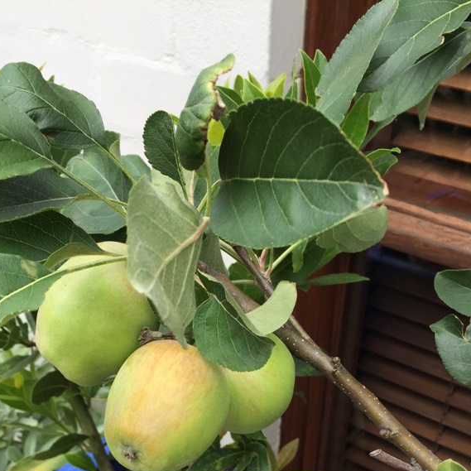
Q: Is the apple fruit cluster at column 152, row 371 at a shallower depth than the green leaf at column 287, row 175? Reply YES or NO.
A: NO
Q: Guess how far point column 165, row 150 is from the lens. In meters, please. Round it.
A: 0.53
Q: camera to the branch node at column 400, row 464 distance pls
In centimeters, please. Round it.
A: 51
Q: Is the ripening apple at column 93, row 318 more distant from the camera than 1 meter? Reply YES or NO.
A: NO
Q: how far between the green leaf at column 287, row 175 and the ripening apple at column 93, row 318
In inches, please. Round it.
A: 6
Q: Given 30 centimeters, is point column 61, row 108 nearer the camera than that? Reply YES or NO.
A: NO
